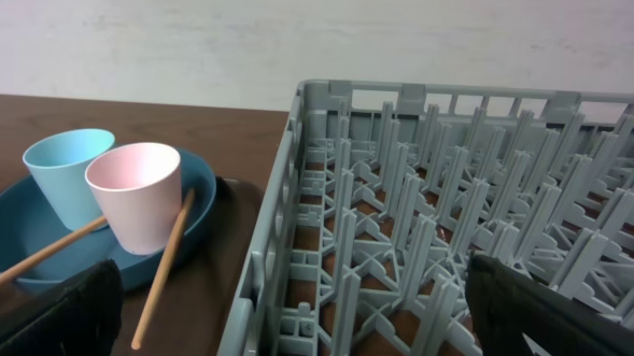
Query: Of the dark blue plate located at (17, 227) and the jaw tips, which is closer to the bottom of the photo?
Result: the jaw tips
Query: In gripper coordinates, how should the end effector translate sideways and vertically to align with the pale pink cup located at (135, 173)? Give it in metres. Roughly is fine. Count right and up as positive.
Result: -0.14, -0.08
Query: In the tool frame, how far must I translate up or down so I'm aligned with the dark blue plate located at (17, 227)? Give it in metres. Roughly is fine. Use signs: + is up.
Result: -0.12
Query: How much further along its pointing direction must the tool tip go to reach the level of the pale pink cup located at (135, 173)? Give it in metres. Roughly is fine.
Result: 0.22
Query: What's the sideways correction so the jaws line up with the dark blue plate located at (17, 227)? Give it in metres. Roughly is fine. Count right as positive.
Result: -0.25
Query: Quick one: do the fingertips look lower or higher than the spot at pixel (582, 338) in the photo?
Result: higher
